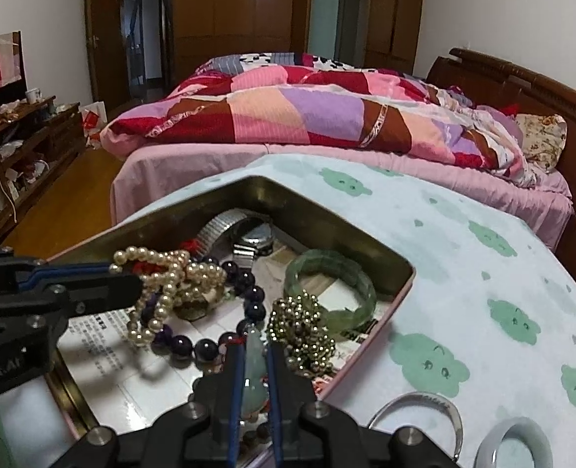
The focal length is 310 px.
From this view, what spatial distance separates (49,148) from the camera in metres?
1.47

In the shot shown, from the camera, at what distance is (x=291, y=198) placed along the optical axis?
0.24 metres

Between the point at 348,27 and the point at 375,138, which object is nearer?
the point at 375,138

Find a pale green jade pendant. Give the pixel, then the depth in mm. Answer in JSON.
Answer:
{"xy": [252, 368], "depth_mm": 114}

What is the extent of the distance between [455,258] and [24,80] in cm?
238.1

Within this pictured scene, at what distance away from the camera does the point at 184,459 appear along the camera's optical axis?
5.6 cm

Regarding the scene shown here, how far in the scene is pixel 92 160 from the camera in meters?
1.80

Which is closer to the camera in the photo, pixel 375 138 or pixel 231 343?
pixel 231 343

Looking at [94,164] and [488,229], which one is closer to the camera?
[488,229]

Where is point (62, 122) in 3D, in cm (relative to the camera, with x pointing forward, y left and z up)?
(153.8, 147.0, 83.0)

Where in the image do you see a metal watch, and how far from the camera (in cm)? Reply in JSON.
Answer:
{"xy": [245, 234], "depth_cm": 23.9}

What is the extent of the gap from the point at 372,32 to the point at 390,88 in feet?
7.47

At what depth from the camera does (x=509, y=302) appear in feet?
0.75

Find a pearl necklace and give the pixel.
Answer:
[161, 284]

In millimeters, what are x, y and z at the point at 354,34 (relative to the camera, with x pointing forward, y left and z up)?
(2865, -821, 2284)

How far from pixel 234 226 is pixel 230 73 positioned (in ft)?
5.00

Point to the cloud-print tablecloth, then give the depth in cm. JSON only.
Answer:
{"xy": [483, 308], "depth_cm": 22.0}

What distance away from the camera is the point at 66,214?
1280mm

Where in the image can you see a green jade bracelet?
(329, 293)

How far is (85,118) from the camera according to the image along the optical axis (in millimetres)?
2201

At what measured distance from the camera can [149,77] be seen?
395.6 cm

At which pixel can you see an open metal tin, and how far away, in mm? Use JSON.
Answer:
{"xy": [339, 229], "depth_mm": 217}

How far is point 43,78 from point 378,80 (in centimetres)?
245.9
